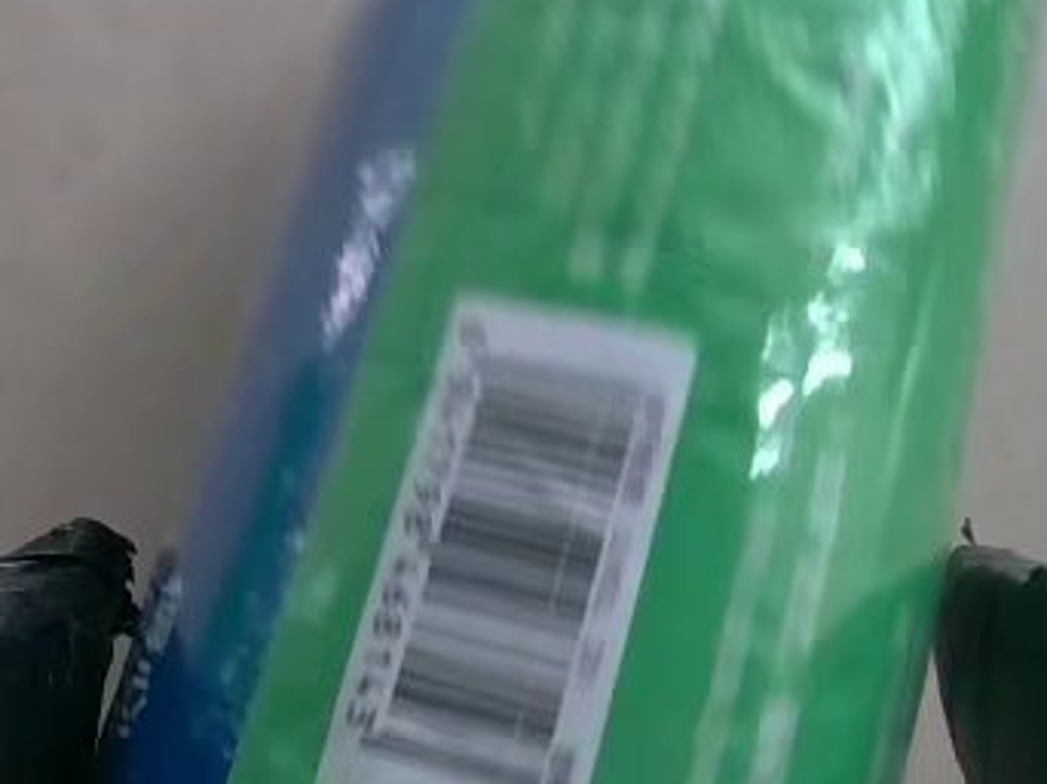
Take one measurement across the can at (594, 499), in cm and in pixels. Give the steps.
Actual size ≈ 4.6 cm
Edges: (230, 422), (937, 573)
Size in pixels = √((937 − 230)² + (573 − 422)²) = 723 px
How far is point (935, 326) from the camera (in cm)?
7.7
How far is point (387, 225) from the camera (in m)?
0.076
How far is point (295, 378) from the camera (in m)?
0.076
